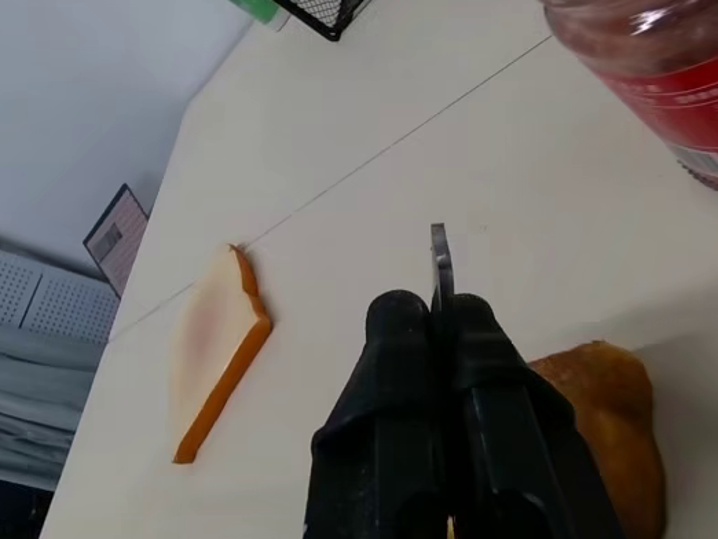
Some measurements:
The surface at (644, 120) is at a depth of 11.9 cm.
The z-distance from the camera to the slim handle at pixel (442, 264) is 9.0 cm.
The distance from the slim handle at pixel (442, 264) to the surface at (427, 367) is 2.4 cm.
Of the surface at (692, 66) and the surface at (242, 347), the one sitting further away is the surface at (242, 347).
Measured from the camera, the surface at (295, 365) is 27.2 cm away.
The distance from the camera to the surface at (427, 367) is 7.1 cm.
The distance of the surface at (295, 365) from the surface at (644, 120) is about 19.7 cm.
